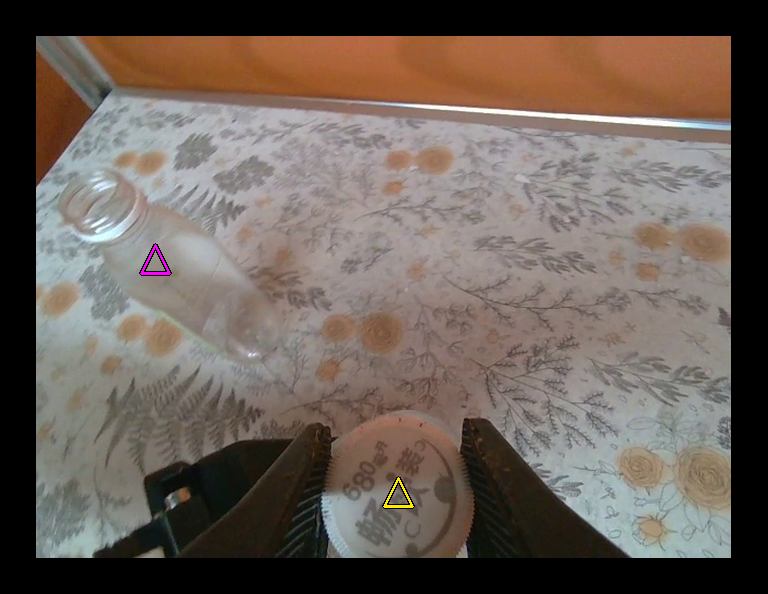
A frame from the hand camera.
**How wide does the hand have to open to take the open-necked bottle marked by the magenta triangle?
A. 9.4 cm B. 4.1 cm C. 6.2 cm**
C

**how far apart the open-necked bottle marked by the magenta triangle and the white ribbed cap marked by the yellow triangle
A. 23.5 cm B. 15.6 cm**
A

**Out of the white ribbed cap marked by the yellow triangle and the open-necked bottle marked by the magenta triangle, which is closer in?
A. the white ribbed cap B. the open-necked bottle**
A

